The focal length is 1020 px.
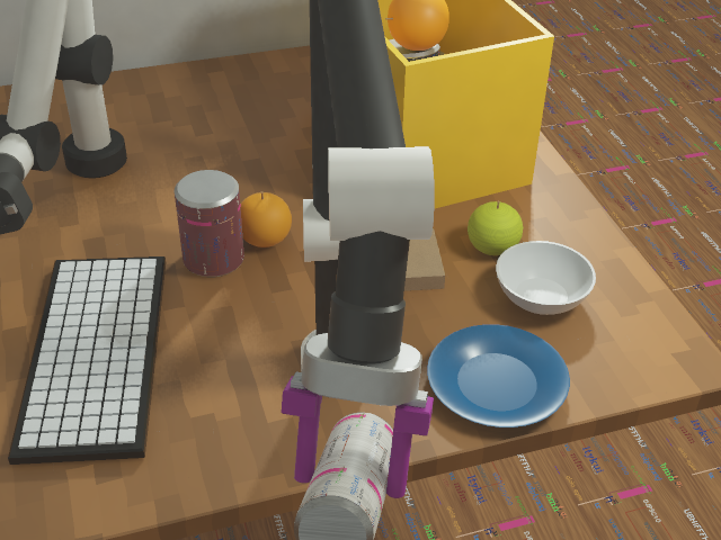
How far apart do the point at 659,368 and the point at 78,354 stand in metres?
0.631

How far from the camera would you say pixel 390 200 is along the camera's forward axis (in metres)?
0.629

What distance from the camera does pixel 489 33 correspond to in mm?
1368

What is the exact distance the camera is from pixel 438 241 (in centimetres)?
128.0

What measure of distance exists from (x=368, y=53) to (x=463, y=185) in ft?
2.083

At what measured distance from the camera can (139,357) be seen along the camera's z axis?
3.588 feet

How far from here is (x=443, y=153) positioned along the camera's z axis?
1279mm

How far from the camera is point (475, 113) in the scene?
126.0 centimetres

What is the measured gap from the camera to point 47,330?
1123 millimetres

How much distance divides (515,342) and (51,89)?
0.643m

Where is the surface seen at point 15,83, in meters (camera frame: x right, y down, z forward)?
(-0.419, -0.226, 1.243)

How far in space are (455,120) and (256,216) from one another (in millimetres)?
272

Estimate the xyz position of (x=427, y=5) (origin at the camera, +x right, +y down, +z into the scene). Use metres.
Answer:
(0.085, -0.338, 1.296)

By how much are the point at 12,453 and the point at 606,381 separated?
0.615 m

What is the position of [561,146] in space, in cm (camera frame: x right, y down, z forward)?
(56.9, -34.9, 287.5)

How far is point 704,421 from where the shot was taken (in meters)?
2.097

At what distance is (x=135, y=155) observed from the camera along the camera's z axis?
4.643 feet

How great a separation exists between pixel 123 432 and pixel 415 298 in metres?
0.373
